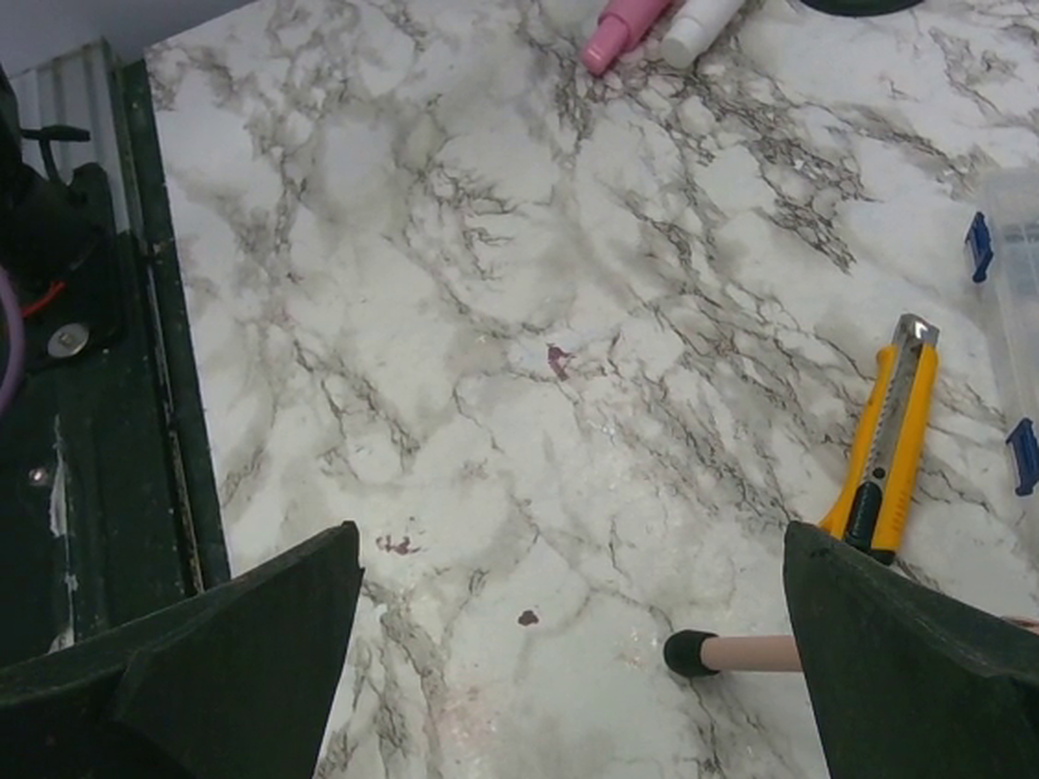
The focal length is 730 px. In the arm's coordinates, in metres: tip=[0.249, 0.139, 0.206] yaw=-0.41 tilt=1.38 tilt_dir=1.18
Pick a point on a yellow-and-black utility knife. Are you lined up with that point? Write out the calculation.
Yellow-and-black utility knife: at (868, 517)
Spot straight below the gripper: (651, 707)
Offset right in the picture ≈ 0.102 m
Offset up in the picture ≈ 0.072 m
Picture right, in the arm's axes = (cos(yaw), sin(yaw)) = (cos(-0.41), sin(-0.41)) = (0.917, -0.399)
Picture up, in the arm's axes = (-sin(yaw), cos(yaw)) = (0.399, 0.917)
Move = offset right × picture right + offset up × picture up = 0.102 × (0.917, -0.399) + 0.072 × (0.399, 0.917) = (0.122, 0.025) m
Target = tip + move = (0.249, 0.139) + (0.122, 0.025) = (0.371, 0.164) m
Length of the move = √(0.122² + 0.025²) = 0.125 m
Lined up (within 0.02 m)? 0.125 ≥ 0.02, so no
